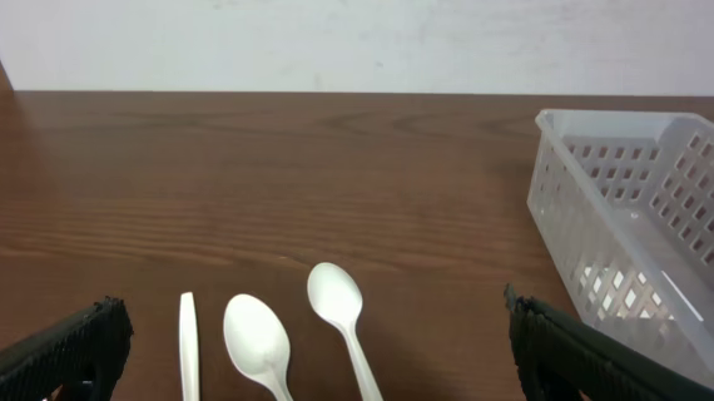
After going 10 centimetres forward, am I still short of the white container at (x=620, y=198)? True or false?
true
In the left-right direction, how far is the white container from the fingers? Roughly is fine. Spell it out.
twenty-seven centimetres right
